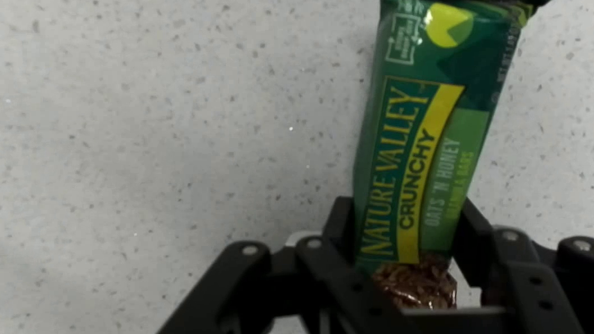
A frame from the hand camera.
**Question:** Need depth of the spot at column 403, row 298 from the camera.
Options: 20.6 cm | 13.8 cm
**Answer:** 13.8 cm

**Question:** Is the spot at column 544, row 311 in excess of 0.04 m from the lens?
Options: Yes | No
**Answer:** Yes

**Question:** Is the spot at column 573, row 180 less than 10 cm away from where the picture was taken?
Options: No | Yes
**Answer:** No

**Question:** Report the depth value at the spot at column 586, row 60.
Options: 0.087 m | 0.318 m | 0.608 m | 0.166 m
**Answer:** 0.166 m

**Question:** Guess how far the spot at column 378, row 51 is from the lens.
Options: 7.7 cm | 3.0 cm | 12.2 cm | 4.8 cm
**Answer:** 12.2 cm

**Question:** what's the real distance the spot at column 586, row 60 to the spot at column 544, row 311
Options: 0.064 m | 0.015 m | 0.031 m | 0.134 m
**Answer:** 0.134 m

